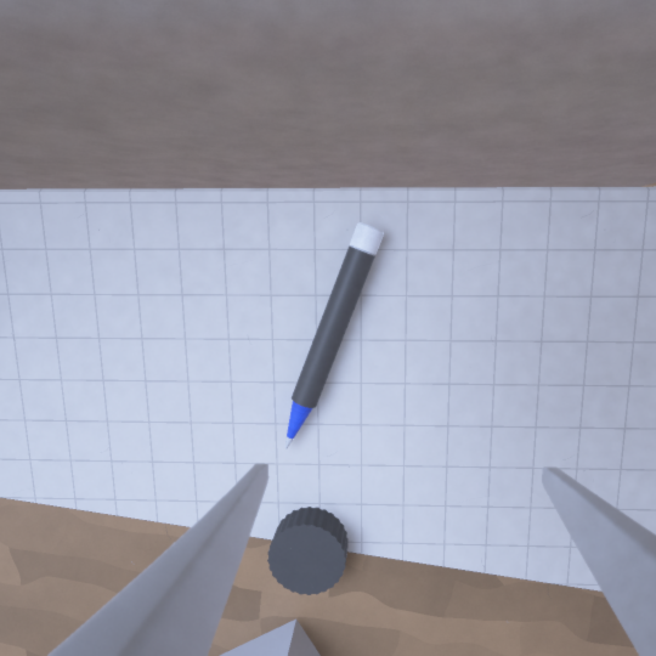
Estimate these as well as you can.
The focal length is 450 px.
sideways move to the cap ... 2 in left
the cap along-axis offset from fingertips ... 6 in
jaw tips to the marker forward along the tool axis ... 6 in
the point at <187, 365> left or right of hand ... left
fingertips to the point at <446, 18> ... 10 in
Image-frame vertical shift to point the fingers at the marker ... up
gripper tip distance to the point at <288, 317> ... 7 in
